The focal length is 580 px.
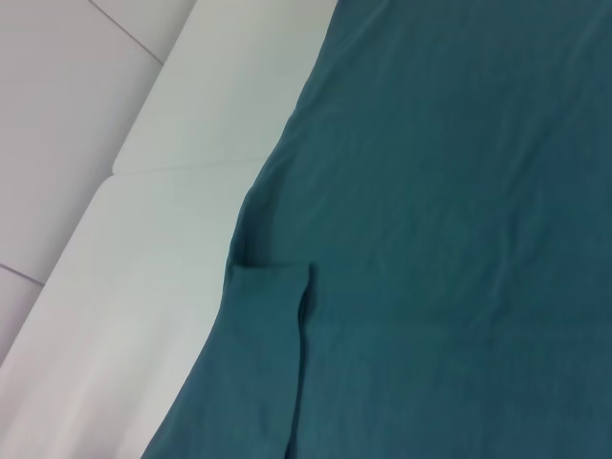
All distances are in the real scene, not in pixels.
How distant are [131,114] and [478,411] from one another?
71.6 centimetres

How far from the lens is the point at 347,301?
0.426m

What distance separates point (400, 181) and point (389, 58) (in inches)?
5.71

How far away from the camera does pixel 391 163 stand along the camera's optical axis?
47.1cm

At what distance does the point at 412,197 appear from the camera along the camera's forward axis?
0.437 meters

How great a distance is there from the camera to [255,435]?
0.420 m

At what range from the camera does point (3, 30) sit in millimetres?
751

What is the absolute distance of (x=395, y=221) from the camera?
1.434 ft

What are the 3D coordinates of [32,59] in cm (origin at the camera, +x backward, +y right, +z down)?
(-77.8, -37.1, -22.9)

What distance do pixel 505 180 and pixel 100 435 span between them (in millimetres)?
423

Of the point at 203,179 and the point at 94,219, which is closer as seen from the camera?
the point at 203,179

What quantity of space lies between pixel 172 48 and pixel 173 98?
146 mm

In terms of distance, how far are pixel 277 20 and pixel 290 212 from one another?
327 mm

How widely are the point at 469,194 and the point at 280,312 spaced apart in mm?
172

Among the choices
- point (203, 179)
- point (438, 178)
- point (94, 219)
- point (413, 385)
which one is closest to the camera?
point (413, 385)

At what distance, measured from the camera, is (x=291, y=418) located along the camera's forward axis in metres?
0.406

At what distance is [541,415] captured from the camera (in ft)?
0.998

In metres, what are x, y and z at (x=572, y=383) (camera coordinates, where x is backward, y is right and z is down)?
(-0.302, 0.134, 0.079)

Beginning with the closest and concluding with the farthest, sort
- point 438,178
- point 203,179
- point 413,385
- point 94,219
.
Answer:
point 413,385 → point 438,178 → point 203,179 → point 94,219

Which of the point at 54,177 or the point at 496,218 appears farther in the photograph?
the point at 54,177

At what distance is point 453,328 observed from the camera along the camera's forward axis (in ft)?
1.187

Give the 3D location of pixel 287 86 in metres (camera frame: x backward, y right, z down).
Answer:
(-0.638, -0.027, -0.160)
